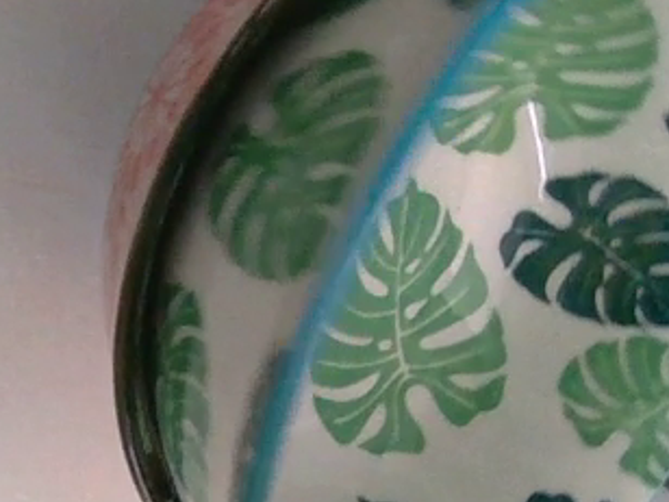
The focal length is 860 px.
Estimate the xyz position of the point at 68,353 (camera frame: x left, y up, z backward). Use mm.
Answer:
(48, -18, -150)

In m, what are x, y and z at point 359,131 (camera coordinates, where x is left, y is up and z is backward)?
(-0.002, 0.010, -0.074)

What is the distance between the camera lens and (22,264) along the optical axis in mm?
138

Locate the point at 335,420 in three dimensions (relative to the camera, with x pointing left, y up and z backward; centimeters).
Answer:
(0.0, -3.0, -15.0)

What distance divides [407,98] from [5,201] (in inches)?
3.30

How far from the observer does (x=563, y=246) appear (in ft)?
0.523

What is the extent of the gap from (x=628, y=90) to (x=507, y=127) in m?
0.020

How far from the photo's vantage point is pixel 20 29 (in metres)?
0.124

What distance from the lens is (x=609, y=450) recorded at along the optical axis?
0.523 feet

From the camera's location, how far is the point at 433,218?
0.155 m

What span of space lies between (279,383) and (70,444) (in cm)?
10.2

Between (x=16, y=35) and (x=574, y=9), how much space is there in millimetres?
85

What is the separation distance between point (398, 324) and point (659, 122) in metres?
0.055

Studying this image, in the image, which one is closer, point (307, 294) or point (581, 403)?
point (307, 294)

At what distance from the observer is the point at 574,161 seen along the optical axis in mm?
156

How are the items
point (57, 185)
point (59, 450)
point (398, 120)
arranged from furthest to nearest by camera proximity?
1. point (59, 450)
2. point (57, 185)
3. point (398, 120)

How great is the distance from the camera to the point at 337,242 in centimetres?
7.1

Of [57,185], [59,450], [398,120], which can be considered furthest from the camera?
[59,450]

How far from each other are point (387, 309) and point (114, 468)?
6.5cm

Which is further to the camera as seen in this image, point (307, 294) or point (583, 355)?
point (583, 355)

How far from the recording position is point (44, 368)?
0.488ft

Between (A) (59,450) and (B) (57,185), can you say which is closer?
(B) (57,185)

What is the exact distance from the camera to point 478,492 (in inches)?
6.10
